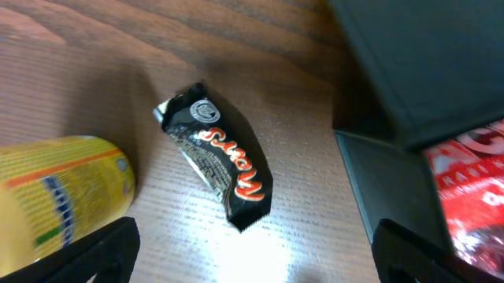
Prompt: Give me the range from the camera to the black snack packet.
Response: I'd say 13.2 cm.

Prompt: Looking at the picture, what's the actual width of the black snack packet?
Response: Looks like 3.9 cm.

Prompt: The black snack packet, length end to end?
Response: Estimated 8.1 cm.

